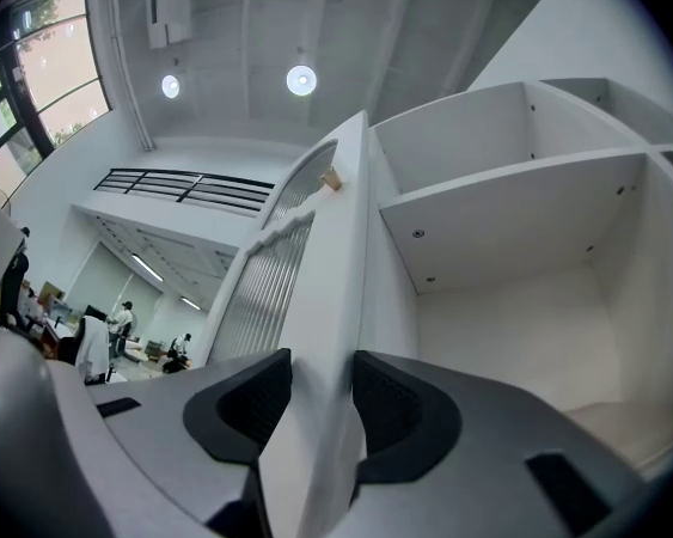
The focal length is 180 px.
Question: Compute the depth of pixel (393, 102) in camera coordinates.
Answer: About 294.9 centimetres.

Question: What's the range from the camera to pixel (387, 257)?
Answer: About 20.4 centimetres.

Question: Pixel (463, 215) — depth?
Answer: About 18.6 centimetres.

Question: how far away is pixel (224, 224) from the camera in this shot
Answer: About 187.3 centimetres.

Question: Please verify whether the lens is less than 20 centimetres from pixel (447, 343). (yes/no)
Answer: No.

